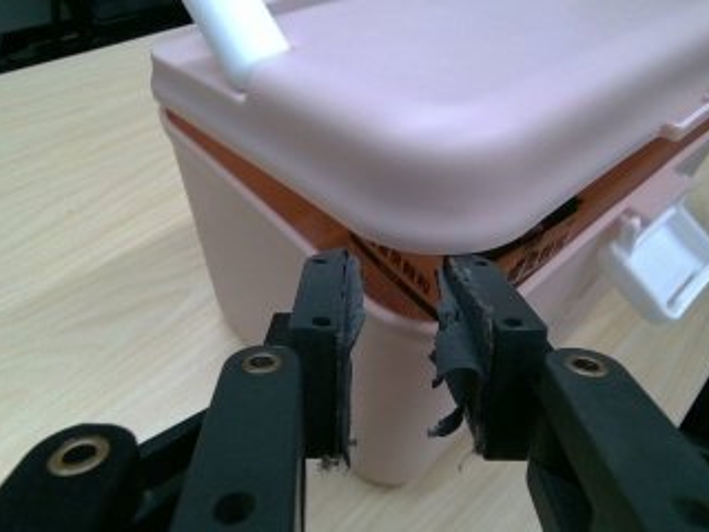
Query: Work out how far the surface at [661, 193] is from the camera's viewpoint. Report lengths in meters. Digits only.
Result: 0.161
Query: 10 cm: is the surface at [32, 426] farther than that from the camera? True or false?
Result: True
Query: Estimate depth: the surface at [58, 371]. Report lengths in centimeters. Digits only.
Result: 24.7
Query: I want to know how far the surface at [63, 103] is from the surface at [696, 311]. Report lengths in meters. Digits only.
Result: 0.522
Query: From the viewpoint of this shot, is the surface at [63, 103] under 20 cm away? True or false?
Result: False
